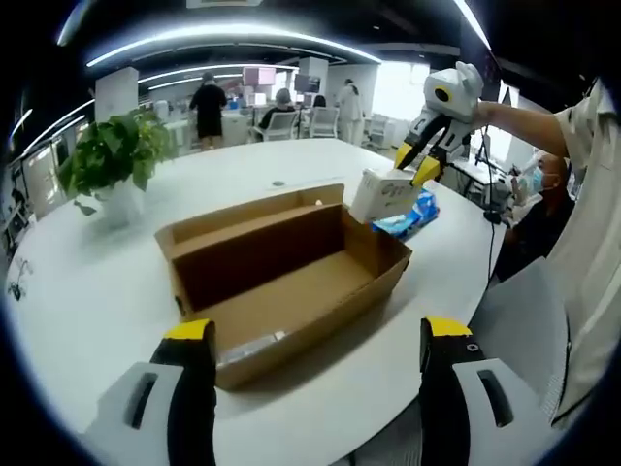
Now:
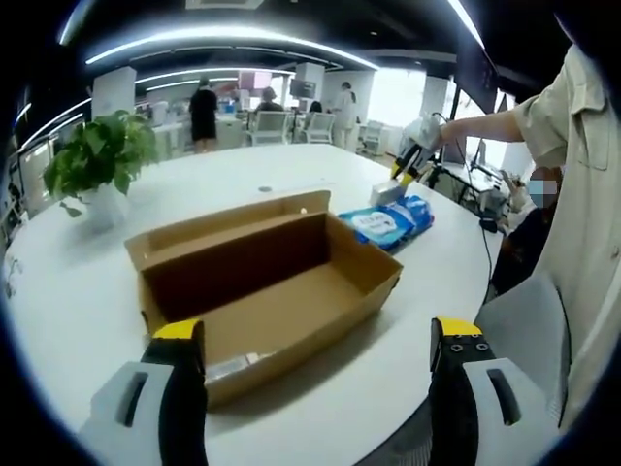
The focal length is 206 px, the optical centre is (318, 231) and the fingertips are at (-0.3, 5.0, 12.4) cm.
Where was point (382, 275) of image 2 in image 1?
[393, 260]
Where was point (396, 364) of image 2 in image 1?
[406, 342]
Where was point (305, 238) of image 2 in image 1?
[322, 228]
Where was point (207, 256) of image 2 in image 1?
[232, 246]
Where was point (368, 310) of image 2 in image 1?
[379, 292]
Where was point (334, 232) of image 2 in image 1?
[348, 222]
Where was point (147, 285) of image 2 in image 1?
[177, 274]
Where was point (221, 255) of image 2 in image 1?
[248, 244]
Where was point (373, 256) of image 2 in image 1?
[384, 244]
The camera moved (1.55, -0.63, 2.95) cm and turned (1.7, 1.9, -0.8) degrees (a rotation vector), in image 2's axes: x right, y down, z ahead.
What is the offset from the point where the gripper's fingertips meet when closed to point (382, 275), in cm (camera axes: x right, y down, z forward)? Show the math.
Match in image 1: (393, 260)
Lens distortion: small
Corrected for the turn = (393, 260) rotated by (-1.7, -1.9, 0.8) degrees = (385, 267)
Disparity in y = 267 - 275 = -8 px, too small to triangulate
Estimated depth: about 26.7 cm
Right of the camera: about 8.8 cm
Down from the camera: about 6.0 cm
From the fingertips = (right, down, depth) - fingertips = (8.8, 6.0, 26.7) - (-0.3, 5.0, 12.4) = (9.1, 1.0, 14.3) cm
Between the fingers? no
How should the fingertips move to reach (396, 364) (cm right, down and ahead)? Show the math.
Match in image 1: (406, 342)
Lens distortion: too large to triangulate
Estimated depth: about 21.2 cm
Right of the camera: about 10.1 cm
Down from the camera: about 17.3 cm
From the fingertips = (right, down, depth) - fingertips = (10.1, 17.3, 21.2) - (-0.3, 5.0, 12.4) = (10.4, 12.3, 8.8) cm
Between the fingers? no
